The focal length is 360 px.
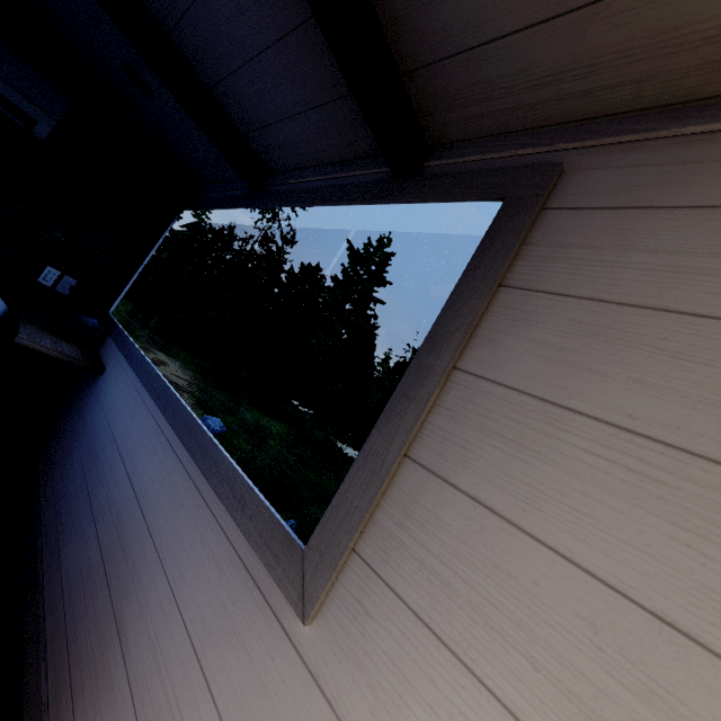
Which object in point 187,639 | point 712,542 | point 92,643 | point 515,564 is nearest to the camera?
point 712,542

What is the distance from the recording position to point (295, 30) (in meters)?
1.15

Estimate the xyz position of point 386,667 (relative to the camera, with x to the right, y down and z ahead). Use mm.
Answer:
(45, 523, 614)

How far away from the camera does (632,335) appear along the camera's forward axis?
2.05ft

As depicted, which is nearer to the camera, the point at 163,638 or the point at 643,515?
the point at 643,515

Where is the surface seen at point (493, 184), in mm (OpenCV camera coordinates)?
(354, -467, 956)

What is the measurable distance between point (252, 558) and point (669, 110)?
1367mm

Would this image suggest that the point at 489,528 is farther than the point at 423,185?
No

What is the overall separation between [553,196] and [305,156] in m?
1.21

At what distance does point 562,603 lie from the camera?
20.5 inches

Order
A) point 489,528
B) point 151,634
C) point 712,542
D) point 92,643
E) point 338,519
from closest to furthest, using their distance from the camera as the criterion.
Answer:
point 712,542, point 489,528, point 338,519, point 151,634, point 92,643

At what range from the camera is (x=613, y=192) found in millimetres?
766

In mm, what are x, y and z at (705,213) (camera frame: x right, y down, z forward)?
(615, -262, 643)

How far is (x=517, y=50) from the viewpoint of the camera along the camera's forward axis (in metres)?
0.83

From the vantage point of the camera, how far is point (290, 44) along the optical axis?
1.20 metres

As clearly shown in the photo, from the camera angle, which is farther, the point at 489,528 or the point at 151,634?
the point at 151,634

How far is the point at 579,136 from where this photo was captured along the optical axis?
2.83 ft

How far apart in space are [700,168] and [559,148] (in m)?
0.31

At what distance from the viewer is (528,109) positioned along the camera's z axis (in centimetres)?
93

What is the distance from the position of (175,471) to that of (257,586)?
60cm

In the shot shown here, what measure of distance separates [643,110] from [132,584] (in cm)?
184

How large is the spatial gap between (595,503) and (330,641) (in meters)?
0.54

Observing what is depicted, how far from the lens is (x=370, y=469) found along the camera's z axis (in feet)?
2.57
